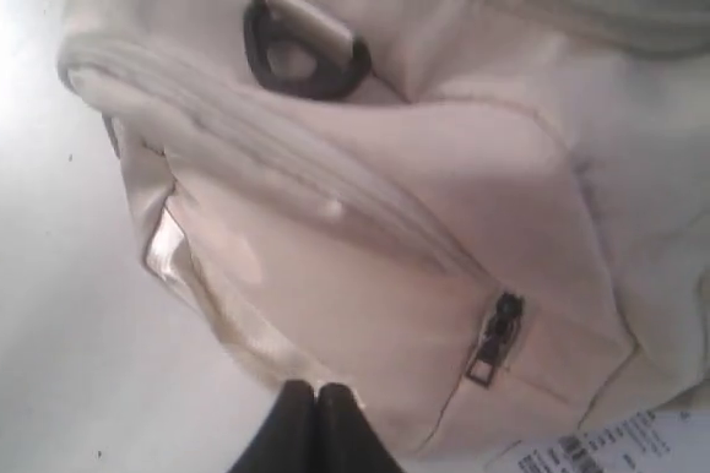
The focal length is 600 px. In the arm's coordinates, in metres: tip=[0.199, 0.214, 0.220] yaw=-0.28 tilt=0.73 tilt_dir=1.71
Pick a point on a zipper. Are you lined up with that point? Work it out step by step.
Zipper: pixel (502, 330)
Where the gripper would land, going straight down: (442, 448)
Offset right in the picture ≈ 0.034 m
Offset up in the picture ≈ 0.046 m
Picture right, in the arm's axes = (cos(yaw), sin(yaw)) = (cos(-0.28), sin(-0.28)) = (0.961, -0.276)
Picture up, in the arm's axes = (-sin(yaw), cos(yaw)) = (0.276, 0.961)
Move = offset right × picture right + offset up × picture up = 0.034 × (0.961, -0.276) + 0.046 × (0.276, 0.961) = (0.045, 0.035) m
Target = tip + move = (0.199, 0.214) + (0.045, 0.035) = (0.244, 0.249) m
Distance to move = √(0.045² + 0.035²) = 0.057 m
Lined up (within 0.02 m)? 0.057 ≥ 0.02, so no
